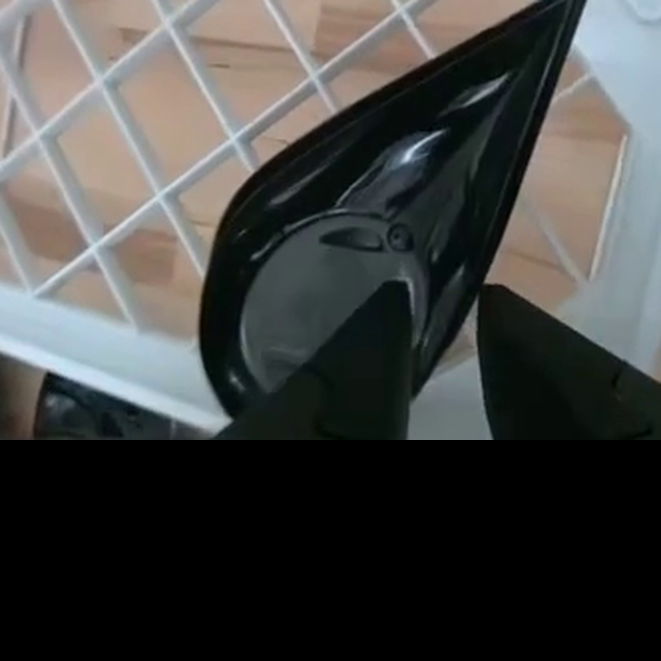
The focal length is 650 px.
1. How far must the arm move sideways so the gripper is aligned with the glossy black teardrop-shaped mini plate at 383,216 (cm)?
Left 1.0 cm.
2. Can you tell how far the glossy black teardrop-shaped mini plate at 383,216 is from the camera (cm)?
11.8 cm.
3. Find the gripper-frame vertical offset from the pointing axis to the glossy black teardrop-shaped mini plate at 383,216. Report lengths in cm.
Up 1.1 cm.
